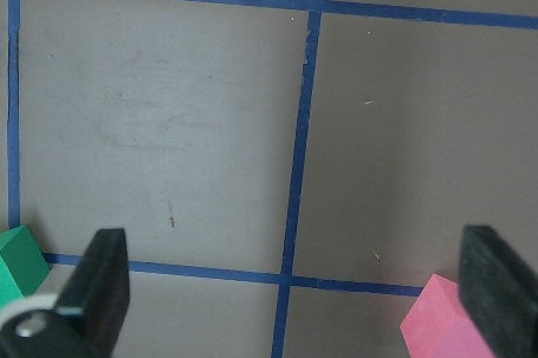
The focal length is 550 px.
**For someone looking through this camera's viewfinder, is the pink cube at (451, 332) on their left or right?**
right

**To line up the gripper with the pink cube at (451, 332), which way, left or right, should the gripper be moved in the camera's view?**
right

